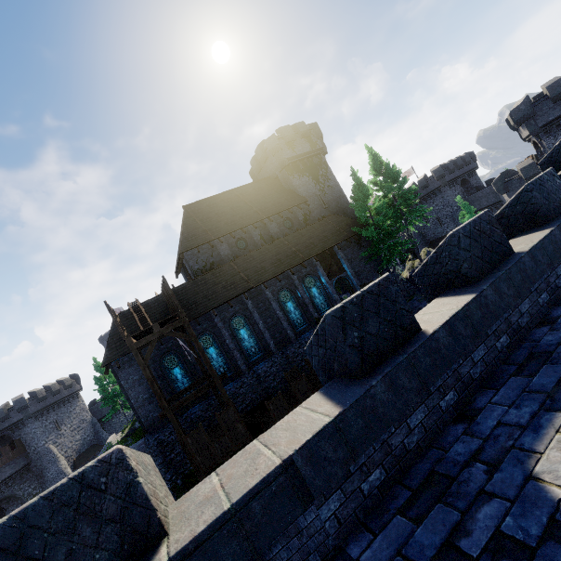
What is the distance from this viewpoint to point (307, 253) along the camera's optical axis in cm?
2879

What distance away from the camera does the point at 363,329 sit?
4.09 meters

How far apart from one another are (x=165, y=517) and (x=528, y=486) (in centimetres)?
346

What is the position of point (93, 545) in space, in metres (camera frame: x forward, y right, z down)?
(2.59, -1.68, 2.37)

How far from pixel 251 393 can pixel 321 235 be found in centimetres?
1677

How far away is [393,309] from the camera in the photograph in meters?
4.37

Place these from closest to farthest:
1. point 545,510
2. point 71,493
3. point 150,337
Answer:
point 545,510 → point 71,493 → point 150,337

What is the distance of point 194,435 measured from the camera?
15325 millimetres

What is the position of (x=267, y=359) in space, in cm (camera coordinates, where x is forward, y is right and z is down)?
(2482, -108, 665)

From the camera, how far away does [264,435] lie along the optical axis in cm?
383

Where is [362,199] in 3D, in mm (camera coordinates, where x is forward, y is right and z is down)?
(28550, 7779, -7733)

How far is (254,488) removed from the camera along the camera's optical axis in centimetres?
287

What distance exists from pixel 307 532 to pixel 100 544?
193 cm

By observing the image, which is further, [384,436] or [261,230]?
[261,230]

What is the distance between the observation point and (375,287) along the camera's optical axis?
4341mm

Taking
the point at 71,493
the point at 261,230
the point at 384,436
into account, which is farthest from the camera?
the point at 261,230

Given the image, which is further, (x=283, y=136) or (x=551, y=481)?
(x=283, y=136)

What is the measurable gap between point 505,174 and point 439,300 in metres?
54.7

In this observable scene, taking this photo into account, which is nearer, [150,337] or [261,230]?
[150,337]

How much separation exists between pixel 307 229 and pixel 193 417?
20.3 metres

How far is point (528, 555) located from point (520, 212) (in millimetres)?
6920

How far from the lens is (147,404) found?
2093 cm

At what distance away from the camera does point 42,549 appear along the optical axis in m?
2.46
